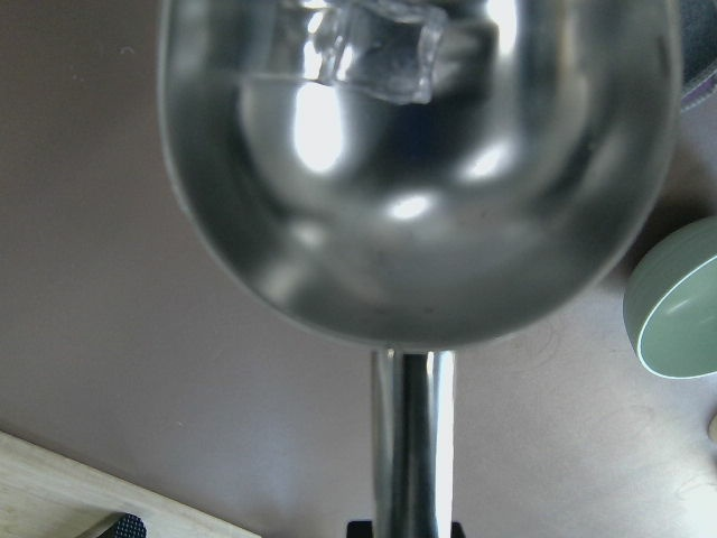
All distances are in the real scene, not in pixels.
The segment joining pixel 65,83 and pixel 570,146 has a length of 0.23 metres.
Looking through the camera, pixel 315,520 is about 0.55 metres away.
The camera's distance to pixel 570,146 comes out to 0.13 metres.
Pixel 624,367 lies at a distance from pixel 44,175 of about 0.47 metres.
